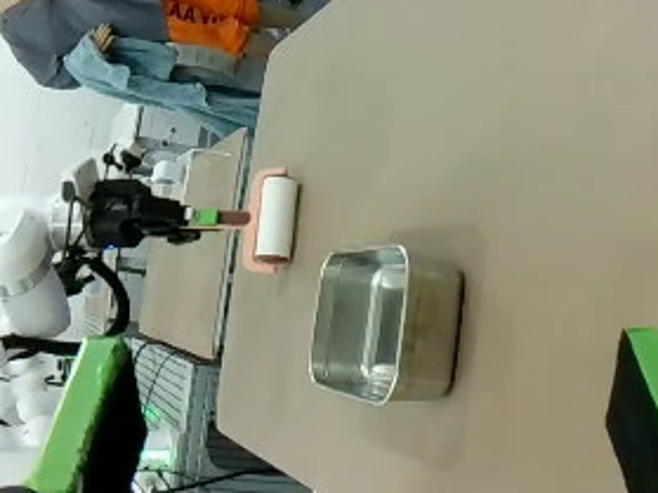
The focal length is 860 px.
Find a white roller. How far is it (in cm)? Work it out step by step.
Pixel: (279, 189)
Edge pixels: (272, 262), (281, 176)
Apparent span = √((281 - 272)² + (262 - 176)²) = 86 px
Physical span ≈ 10.8 cm
Distance = focal length × physical span / apparent span = 860 × 10.8 / 86 = 108.0 cm
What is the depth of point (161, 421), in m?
2.266
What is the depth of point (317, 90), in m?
1.084
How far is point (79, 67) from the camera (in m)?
3.242
